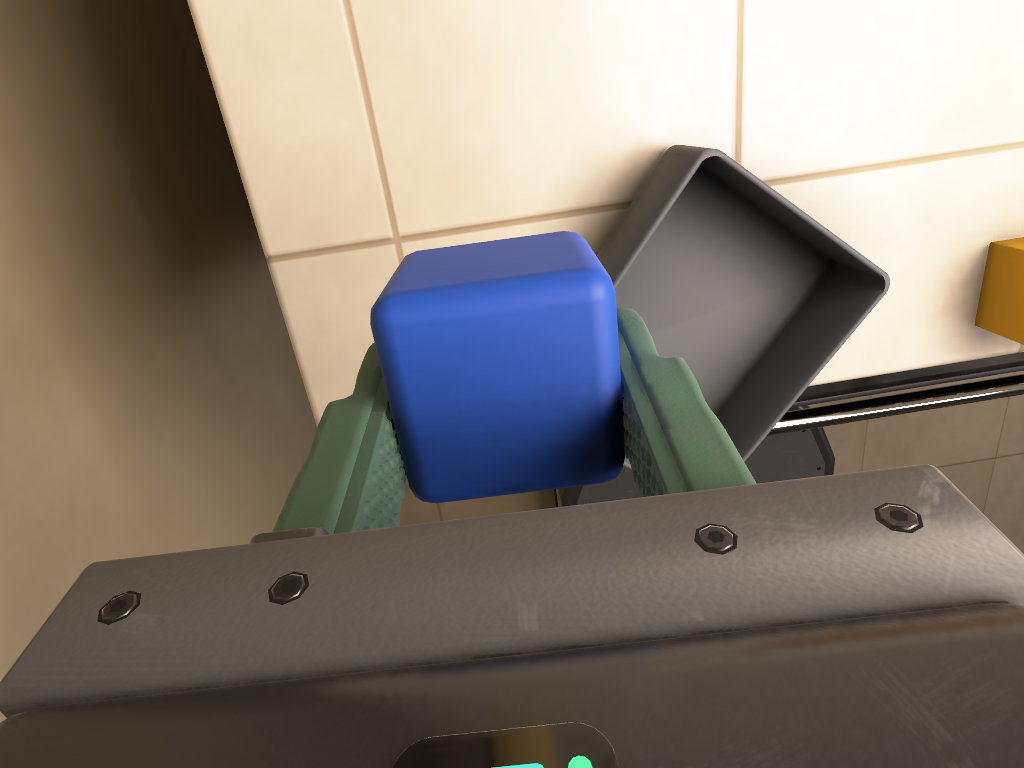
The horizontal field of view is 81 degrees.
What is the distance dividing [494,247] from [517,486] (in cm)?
5.7

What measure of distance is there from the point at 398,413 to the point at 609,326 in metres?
0.05

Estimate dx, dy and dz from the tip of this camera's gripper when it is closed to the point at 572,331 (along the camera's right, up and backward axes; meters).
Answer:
(0.013, 0.003, 0.046)

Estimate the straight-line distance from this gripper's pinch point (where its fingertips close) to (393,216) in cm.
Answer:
17.4

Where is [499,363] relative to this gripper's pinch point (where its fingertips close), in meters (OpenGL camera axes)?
(-0.001, -0.003, 0.043)

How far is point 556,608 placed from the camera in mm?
64

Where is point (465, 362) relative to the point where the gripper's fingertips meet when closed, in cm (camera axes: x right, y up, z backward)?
(-0.8, -0.3, 4.3)

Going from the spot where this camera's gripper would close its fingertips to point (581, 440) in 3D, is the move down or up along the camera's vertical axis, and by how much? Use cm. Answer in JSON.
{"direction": "down", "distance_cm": 1.9}

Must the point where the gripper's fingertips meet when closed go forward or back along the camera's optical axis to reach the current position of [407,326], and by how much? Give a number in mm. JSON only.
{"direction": "back", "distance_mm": 47}

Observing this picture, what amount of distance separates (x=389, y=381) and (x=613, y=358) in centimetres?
4.6

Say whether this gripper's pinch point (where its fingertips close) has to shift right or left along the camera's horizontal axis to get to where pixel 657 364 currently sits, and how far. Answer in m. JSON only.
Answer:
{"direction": "right", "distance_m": 0.032}

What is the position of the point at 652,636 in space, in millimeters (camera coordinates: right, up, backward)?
(14, -26, -62)

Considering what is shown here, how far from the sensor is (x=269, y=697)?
0.194ft

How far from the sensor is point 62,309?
533mm

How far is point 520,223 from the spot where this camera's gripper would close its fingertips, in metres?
0.17

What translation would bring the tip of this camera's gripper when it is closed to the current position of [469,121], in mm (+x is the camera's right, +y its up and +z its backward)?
(-19, 120, -130)

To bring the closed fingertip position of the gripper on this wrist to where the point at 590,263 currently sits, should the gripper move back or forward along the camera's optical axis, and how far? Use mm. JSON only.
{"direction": "back", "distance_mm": 42}

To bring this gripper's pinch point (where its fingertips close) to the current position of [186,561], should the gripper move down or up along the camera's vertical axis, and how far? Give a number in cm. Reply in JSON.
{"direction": "down", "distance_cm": 3.0}

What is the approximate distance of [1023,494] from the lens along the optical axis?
1.58 metres

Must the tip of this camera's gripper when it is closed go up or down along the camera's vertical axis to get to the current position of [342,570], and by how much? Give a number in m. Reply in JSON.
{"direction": "down", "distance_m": 0.030}
